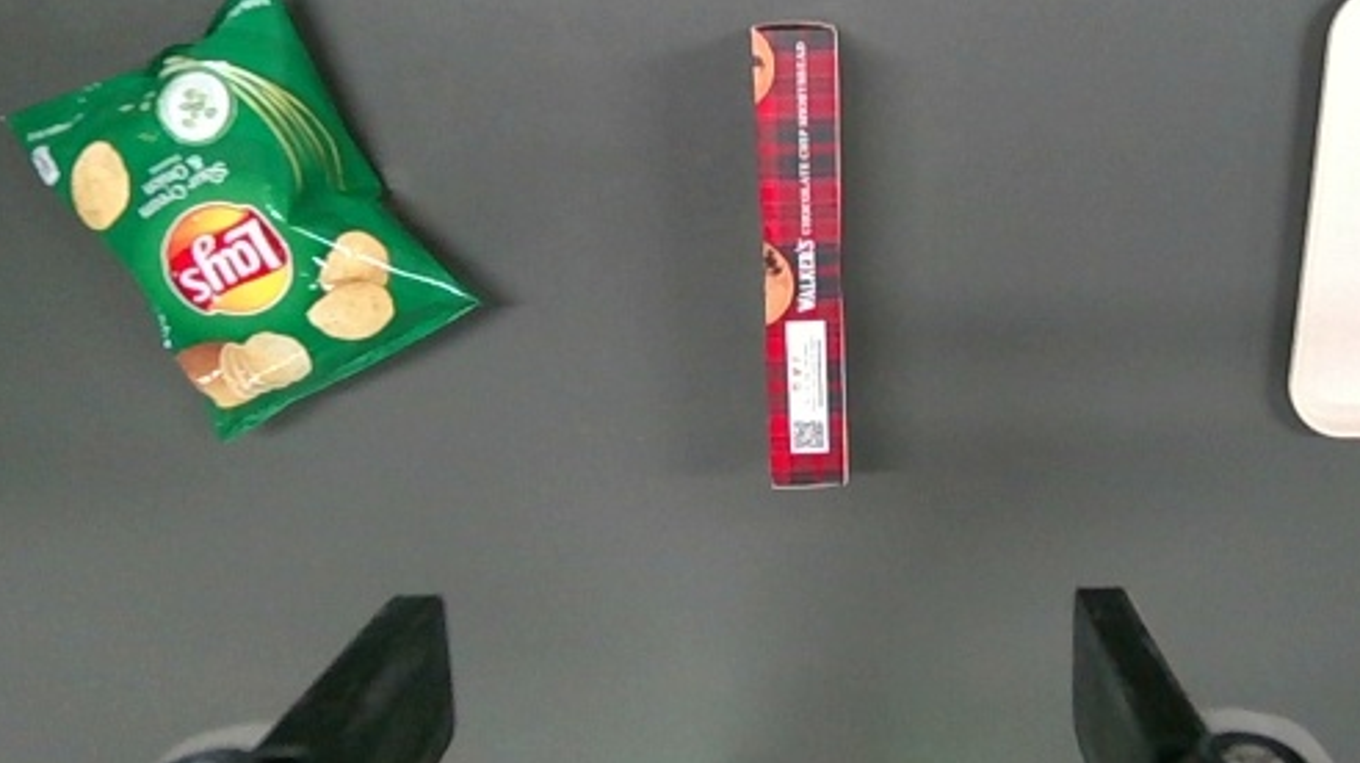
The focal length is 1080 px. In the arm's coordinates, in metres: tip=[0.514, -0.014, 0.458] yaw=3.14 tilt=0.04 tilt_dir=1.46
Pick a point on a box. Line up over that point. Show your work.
Box: pixel (797, 84)
Going straight down, the gripper lands at: (804, 212)
Offset right in the image: about -0.002 m
Offset up in the image: about 0.060 m
Image right, in the arm's axes = (cos(yaw), sin(yaw)) = (cos(3.14), sin(3.14)) = (-1.000, 0.002)
Image up, in the arm's axes = (-sin(yaw), cos(yaw)) = (-0.002, -1.000)
Move = offset right * image right + offset up * image up = -0.002 * (-1.000, 0.002) + 0.060 * (-0.002, -1.000) = (0.002, -0.060) m
New position = tip + move = (0.514, -0.014) + (0.002, -0.060) = (0.516, -0.074) m
Length of the move = sqrt(0.002^2 + (-0.060)^2) = 0.060 m
Lined up already (within 0.02 m)? 0.060 >= 0.02, so no
